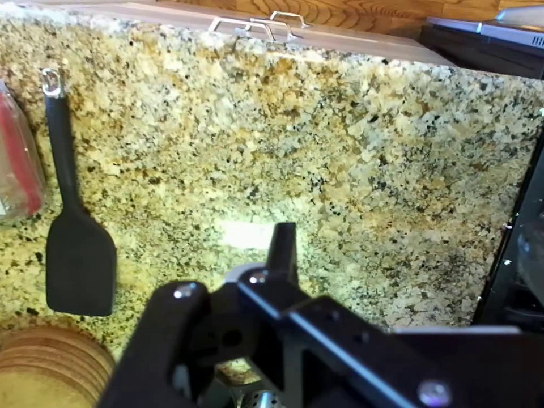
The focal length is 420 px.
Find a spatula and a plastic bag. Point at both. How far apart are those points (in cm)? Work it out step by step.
Spatula: pixel (79, 244), depth: about 56.5 cm
Plastic bag: pixel (4, 165), depth: about 47.8 cm
Gap in the image plane: about 10.5 cm
Depth gap = 56.5 - 47.8 = 8.7 cm
Total distance = sqrt(gap in the image plane^2 + depth gap^2) = sqrt(10.5^2 + 8.7^2) = 13.6 cm
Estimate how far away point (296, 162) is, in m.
0.519
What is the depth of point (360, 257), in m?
0.581
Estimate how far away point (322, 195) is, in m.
0.539
